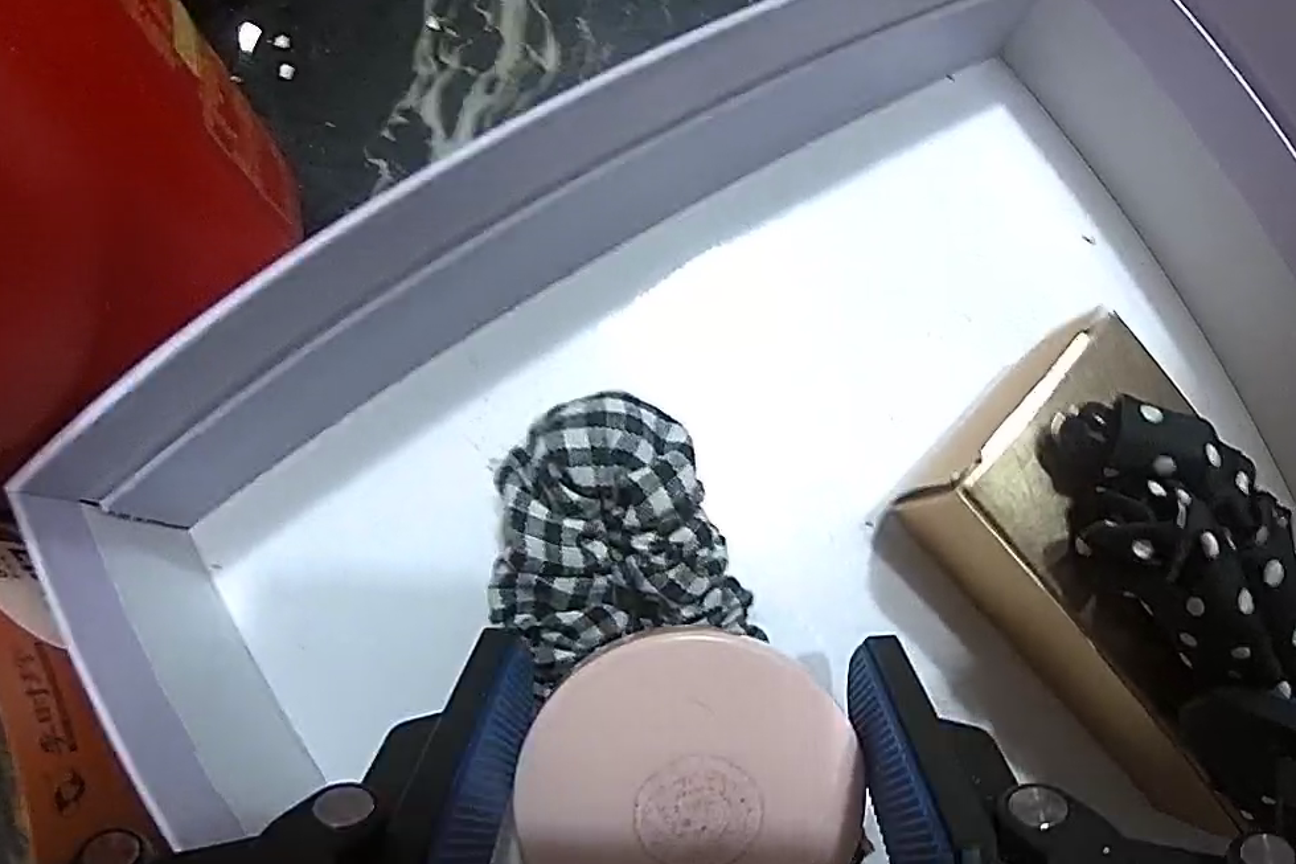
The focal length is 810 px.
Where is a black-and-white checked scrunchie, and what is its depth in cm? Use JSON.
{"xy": [607, 525], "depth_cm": 12.3}
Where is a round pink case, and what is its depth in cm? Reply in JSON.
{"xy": [693, 803], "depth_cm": 10.2}
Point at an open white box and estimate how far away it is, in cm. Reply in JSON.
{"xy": [554, 168], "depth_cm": 12.0}
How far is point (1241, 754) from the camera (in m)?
0.095
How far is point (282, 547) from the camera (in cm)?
14.3
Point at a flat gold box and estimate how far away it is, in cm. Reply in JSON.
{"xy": [1004, 512], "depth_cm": 11.7}
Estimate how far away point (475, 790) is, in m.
0.088
